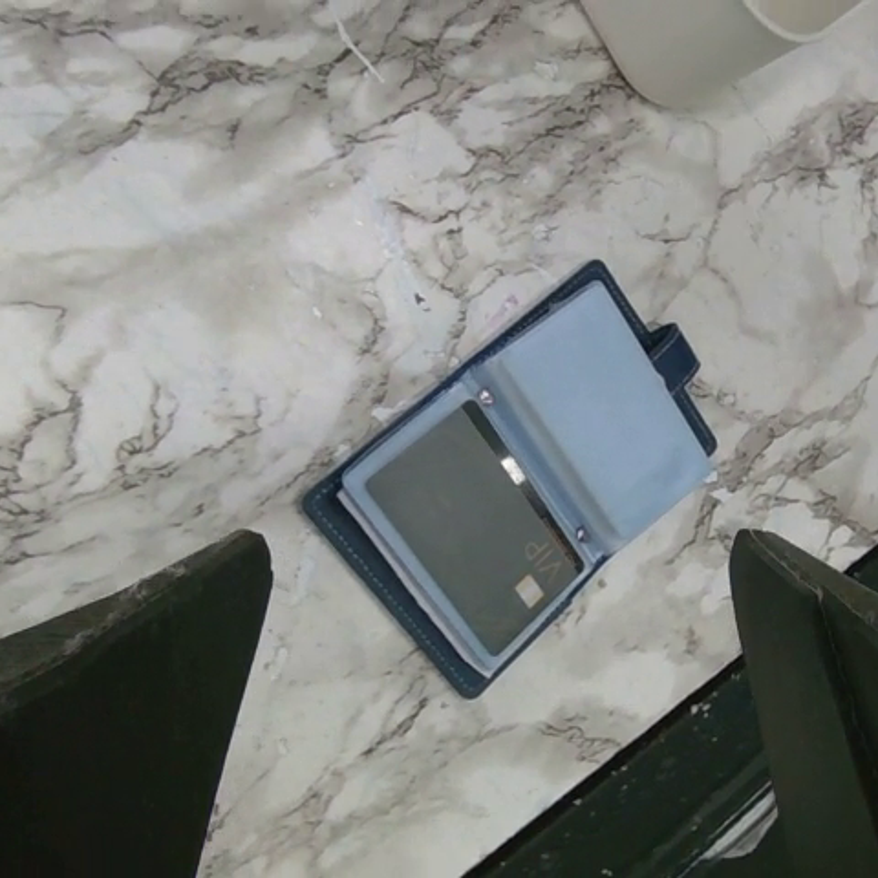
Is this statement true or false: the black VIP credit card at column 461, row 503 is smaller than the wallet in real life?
true
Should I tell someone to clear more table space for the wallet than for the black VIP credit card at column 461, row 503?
yes
